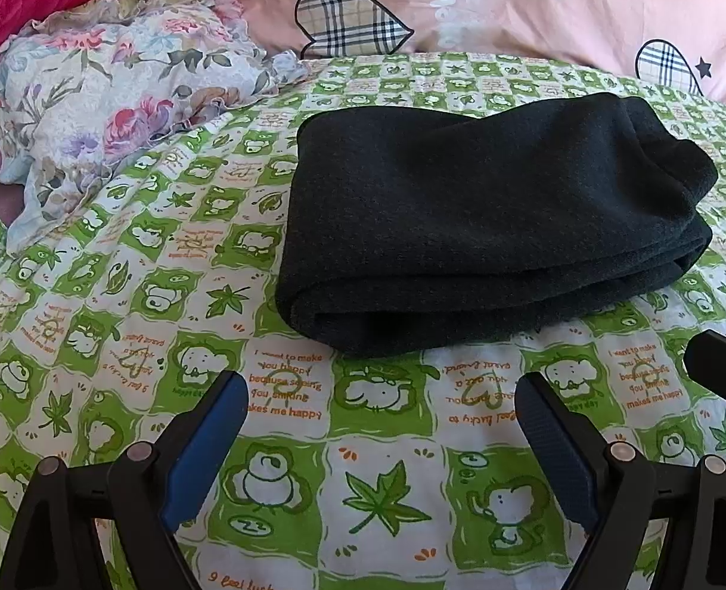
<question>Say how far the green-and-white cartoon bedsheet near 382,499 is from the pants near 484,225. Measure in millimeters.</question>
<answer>108 mm.</answer>
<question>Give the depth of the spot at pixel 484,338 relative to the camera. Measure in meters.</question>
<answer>0.156 m.</answer>
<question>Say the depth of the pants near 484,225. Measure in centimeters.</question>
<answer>13.6 cm.</answer>
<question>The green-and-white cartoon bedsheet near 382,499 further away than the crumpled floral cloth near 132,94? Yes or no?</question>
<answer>No.</answer>
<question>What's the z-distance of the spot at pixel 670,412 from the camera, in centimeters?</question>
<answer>10.9 cm.</answer>
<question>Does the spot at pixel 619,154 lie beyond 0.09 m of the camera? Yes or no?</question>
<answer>Yes.</answer>
